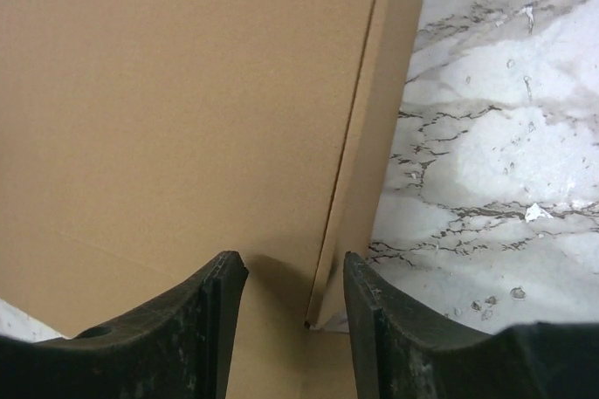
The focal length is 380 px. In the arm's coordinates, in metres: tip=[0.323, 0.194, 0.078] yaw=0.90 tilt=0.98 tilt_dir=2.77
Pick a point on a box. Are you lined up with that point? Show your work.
Box: pixel (182, 121)
Spot straight below the gripper: (291, 259)
Offset right in the picture ≈ -0.050 m
Offset up in the picture ≈ 0.060 m
Picture right, in the arm's axes = (cos(yaw), sin(yaw)) = (cos(0.90), sin(0.90)) = (0.622, 0.783)
Picture up, in the arm's axes = (-sin(yaw), cos(yaw)) = (-0.783, 0.622)
Move = offset right · picture right + offset up · picture up = -0.050 · (0.622, 0.783) + 0.060 · (-0.783, 0.622) = (-0.078, -0.002) m
Goal = tip + move = (0.323, 0.194) + (-0.078, -0.002) = (0.245, 0.192) m
Length of the move = √((-0.078)² + (-0.002)²) = 0.078 m
Lined up (within 0.02 m)? 0.078 ≥ 0.02, so no
